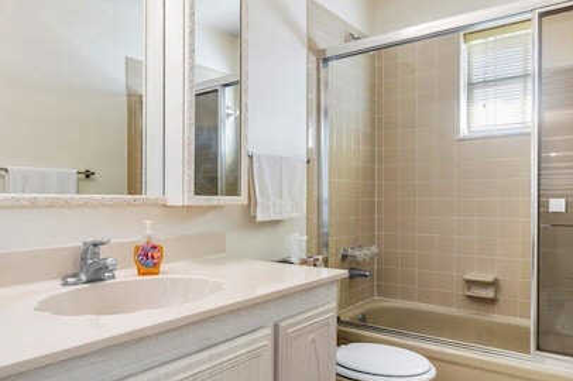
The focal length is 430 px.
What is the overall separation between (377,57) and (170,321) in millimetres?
2654

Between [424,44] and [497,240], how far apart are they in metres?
1.36

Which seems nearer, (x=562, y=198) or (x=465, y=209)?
(x=562, y=198)

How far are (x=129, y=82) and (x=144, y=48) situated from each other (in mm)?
143

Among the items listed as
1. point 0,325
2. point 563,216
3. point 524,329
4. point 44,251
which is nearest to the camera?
point 0,325

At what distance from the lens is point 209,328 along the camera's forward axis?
3.26ft

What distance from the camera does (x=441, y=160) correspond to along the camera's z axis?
289cm

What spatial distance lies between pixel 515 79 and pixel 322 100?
48.0 inches

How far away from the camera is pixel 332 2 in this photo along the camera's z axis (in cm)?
260

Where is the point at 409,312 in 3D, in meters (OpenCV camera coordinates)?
(0.82, 0.81, 2.87)

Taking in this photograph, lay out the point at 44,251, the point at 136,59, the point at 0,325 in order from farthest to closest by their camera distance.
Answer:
the point at 136,59 > the point at 44,251 > the point at 0,325

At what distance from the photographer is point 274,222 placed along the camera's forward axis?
82.2 inches

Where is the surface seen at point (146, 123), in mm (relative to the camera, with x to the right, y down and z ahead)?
(-504, -239, 1522)

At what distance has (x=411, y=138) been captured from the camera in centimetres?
299

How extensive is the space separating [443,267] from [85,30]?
2458mm

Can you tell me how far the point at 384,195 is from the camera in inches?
121

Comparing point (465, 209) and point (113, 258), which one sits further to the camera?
point (465, 209)

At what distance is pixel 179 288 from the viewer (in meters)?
1.34

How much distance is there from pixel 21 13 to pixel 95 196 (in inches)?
22.0

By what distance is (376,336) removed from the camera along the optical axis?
2.16m

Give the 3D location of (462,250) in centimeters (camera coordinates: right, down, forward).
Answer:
(112, 39, 279)

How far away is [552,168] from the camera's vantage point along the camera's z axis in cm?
195

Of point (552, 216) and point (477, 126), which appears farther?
point (477, 126)
